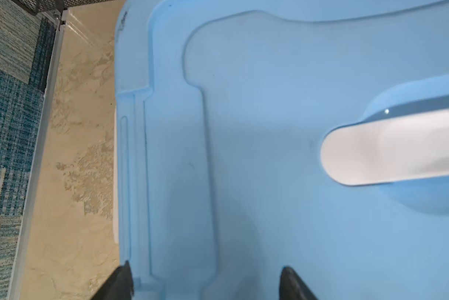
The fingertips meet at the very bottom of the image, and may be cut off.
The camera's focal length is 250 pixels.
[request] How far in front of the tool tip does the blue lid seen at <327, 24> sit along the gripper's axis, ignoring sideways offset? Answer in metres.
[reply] approx. 0.080 m
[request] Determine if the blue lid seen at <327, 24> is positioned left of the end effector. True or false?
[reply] false
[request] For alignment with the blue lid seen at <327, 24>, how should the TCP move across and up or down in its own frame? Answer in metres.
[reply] right: 0.067 m, up: 0.080 m
